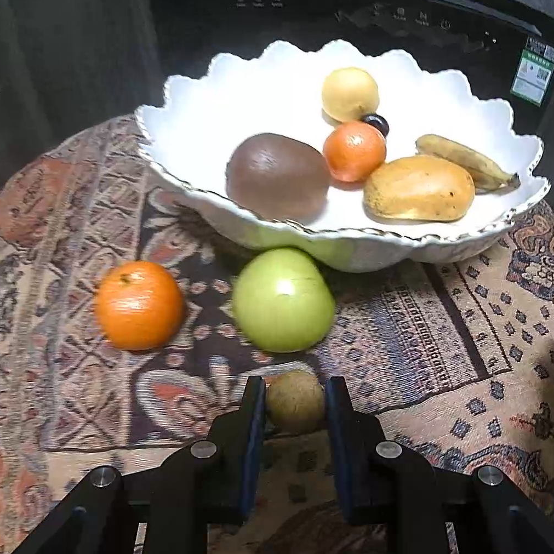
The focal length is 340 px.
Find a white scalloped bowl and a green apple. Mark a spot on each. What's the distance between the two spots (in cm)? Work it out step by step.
White scalloped bowl: at (270, 93), depth ≈ 27.2 cm
Green apple: at (282, 301), depth ≈ 14.1 cm
Offset in the image plane ≈ 19.6 cm
Depth offset = 27.2 - 14.1 = 13.1 cm
Total distance = √(offset in the image plane² + depth offset²) = √(19.6² + 13.1²) = 23.6 cm
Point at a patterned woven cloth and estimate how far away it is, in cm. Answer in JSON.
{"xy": [20, 399], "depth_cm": 14.5}
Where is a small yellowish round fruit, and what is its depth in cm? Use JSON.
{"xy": [349, 95], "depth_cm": 24.4}
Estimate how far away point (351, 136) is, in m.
0.199
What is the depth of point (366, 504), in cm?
6.4
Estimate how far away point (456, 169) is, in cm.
18.7
